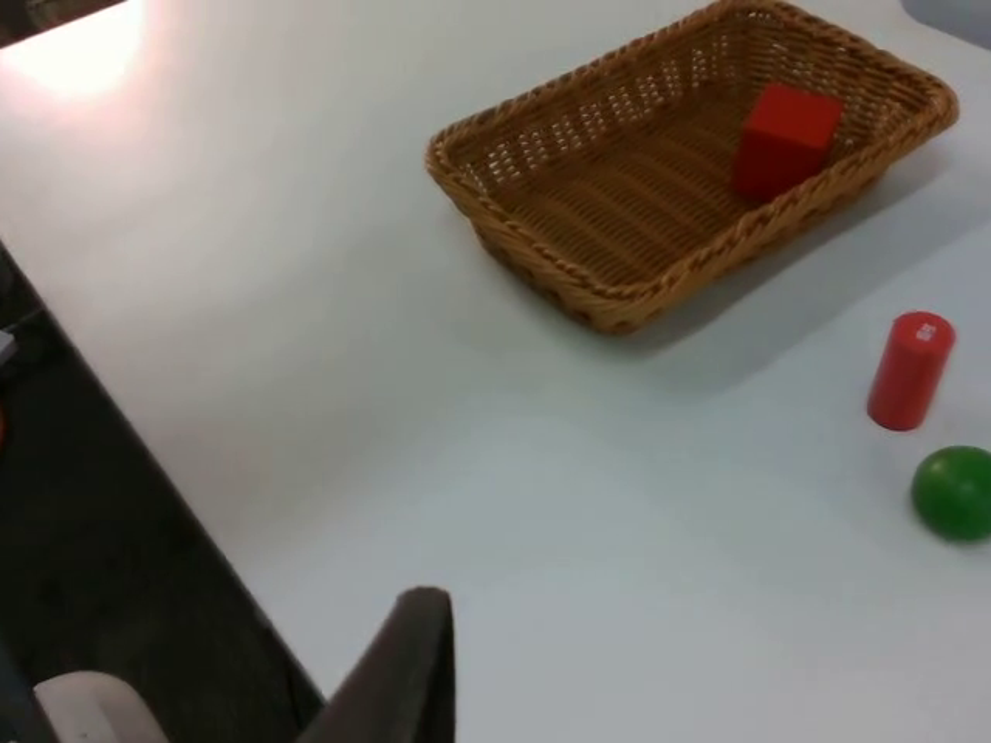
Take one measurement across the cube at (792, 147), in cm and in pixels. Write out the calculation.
Physical size ≈ 5.1 cm
Opposite edges: (742, 131), (826, 159)
Apparent size = √((826 - 742)² + (159 - 131)²) = 89 px
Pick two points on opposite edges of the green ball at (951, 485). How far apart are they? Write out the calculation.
Physical size ≈ 4.2 cm
Opposite edges: (951, 448), (951, 539)
Apparent size = 539 - 448 = 91 px
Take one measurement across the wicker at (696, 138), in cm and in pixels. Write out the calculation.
Physical size ≈ 28.3 cm
Opposite edges: (494, 255), (863, 42)
Apparent size = √((863 - 494)² + (255 - 42)²) = 426 px
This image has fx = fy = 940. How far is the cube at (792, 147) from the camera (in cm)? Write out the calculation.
Depth = focal length · physical size / apparent size = 940 · 5.1 / 89 = 53.9 cm
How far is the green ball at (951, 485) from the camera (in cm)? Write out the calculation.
Depth = focal length · physical size / apparent size = 940 · 4.2 / 91 = 43.4 cm
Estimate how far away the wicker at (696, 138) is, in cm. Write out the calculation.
Depth = focal length · physical size / apparent size = 940 · 28.3 / 426 = 62.4 cm
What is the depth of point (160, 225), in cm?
64.4
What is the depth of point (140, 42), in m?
0.82
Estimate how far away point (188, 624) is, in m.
1.32
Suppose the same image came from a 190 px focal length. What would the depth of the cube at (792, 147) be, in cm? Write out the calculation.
Depth = focal length · physical size / apparent size = 190 · 5.1 / 89 = 10.9 cm
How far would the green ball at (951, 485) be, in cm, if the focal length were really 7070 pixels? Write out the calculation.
Depth = focal length · physical size / apparent size = 7070 · 4.2 / 91 = 326.3 cm
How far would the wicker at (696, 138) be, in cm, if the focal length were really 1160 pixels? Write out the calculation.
Depth = focal length · physical size / apparent size = 1160 · 28.3 / 426 = 77.1 cm
